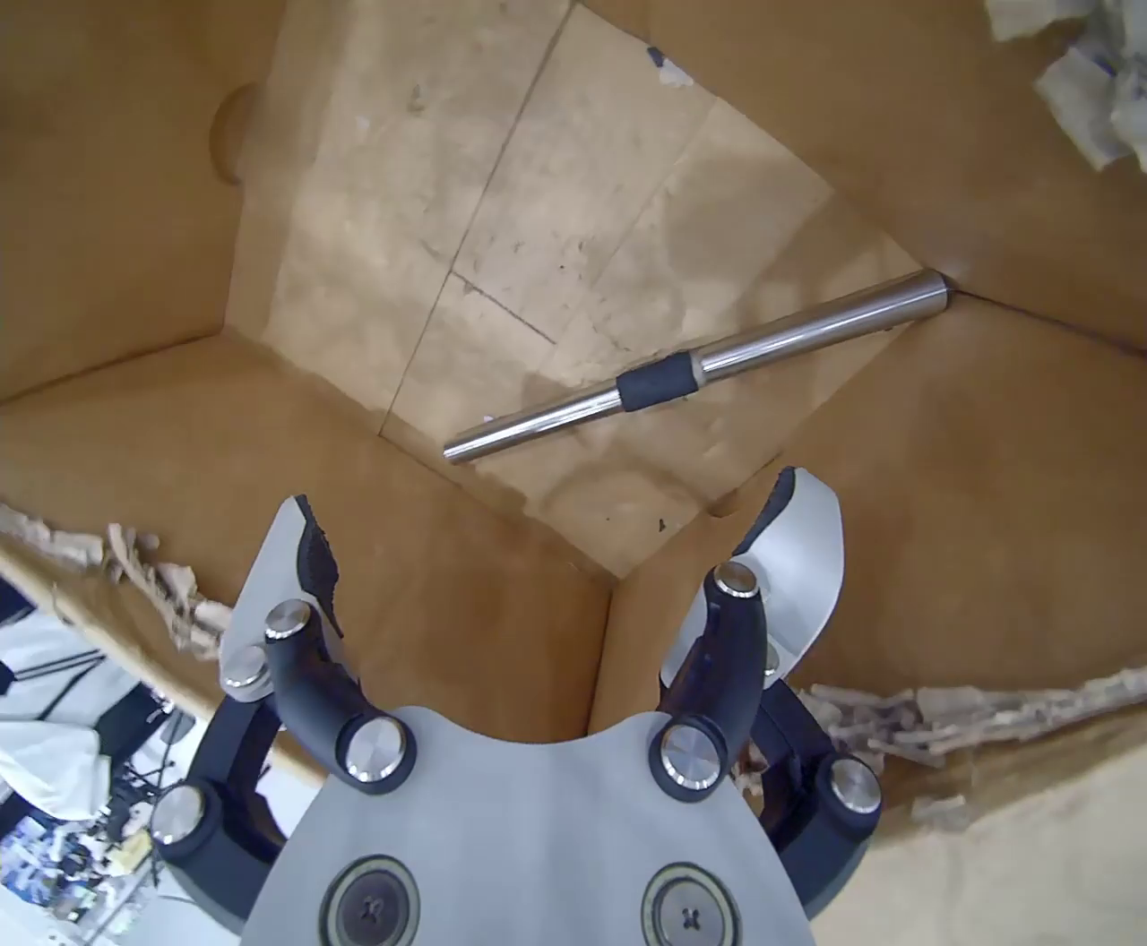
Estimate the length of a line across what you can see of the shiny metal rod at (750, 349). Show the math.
Real size ≈ 22.7 cm
Opposite edges: (443, 449), (946, 286)
Apparent size = √((946 - 443)² + (449 - 286)²) = 529 px
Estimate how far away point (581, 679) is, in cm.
21.4
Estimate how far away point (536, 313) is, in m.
0.199
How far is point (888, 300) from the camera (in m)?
0.146
